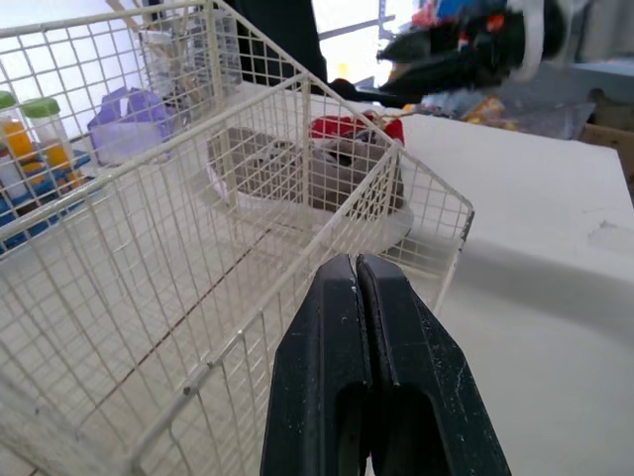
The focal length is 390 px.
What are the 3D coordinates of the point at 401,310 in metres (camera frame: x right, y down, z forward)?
(0.014, 0.013, 0.069)

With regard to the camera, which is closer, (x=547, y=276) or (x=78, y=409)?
(x=78, y=409)

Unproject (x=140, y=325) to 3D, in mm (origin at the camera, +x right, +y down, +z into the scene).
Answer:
(-151, 76, 326)

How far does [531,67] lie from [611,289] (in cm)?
23.9

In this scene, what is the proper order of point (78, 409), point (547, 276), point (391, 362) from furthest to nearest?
point (547, 276) → point (78, 409) → point (391, 362)

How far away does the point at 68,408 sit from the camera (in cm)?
27.2

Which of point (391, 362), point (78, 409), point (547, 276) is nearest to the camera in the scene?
point (391, 362)

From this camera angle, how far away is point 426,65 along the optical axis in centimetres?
29.8

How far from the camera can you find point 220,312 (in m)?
0.340

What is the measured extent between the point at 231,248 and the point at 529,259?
0.314 meters

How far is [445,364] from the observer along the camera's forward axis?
2.41 inches

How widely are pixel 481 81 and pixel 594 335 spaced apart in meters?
0.238

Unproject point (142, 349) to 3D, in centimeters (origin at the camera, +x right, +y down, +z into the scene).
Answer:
(-14.2, 9.0, 30.8)

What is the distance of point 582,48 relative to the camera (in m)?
0.294

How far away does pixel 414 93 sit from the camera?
306mm

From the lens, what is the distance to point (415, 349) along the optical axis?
0.063 meters

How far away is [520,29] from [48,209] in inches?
12.84

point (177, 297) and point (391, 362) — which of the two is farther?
point (177, 297)

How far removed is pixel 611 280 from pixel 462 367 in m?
0.431

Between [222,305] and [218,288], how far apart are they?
2.2 cm

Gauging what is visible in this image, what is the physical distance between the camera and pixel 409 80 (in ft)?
0.983

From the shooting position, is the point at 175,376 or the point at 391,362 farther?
the point at 175,376

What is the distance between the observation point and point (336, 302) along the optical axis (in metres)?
0.071
